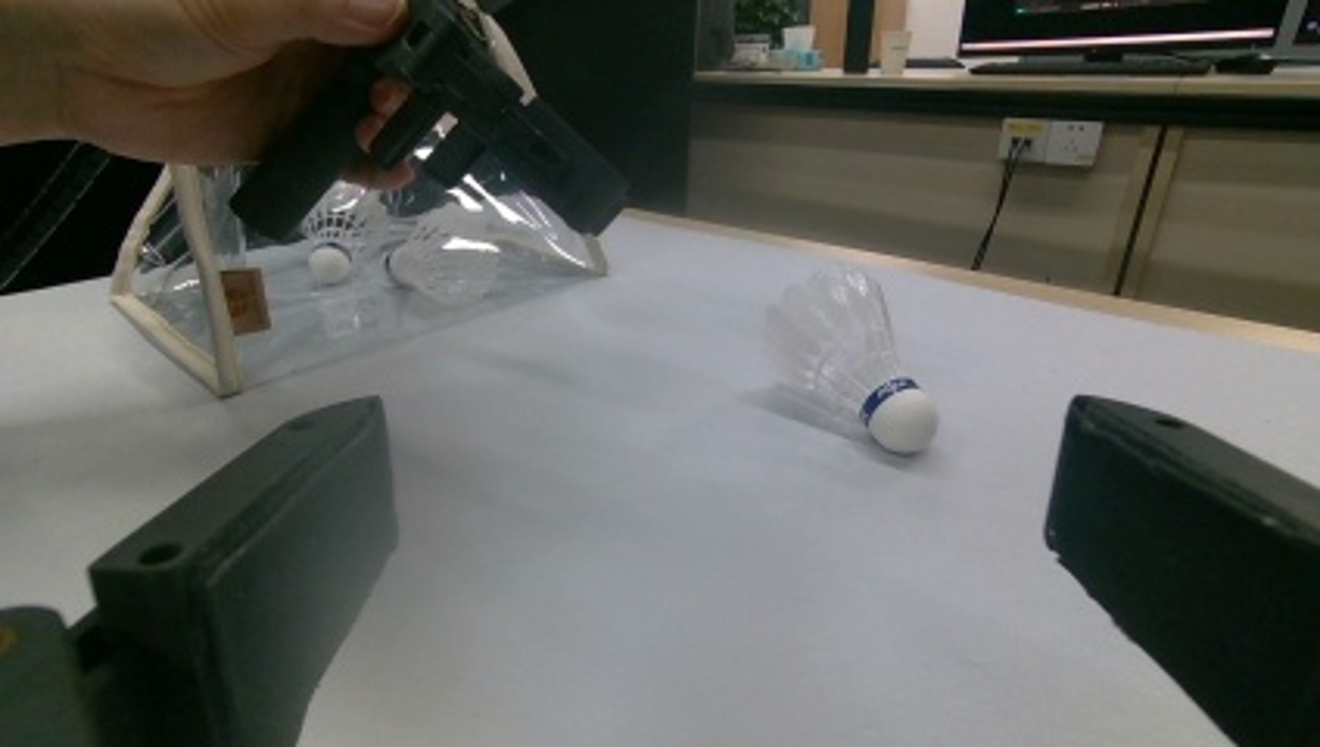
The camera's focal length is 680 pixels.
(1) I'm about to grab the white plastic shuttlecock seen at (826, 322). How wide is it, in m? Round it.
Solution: Something like 0.04 m.
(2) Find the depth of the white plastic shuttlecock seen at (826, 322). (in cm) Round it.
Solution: It's 28 cm away.
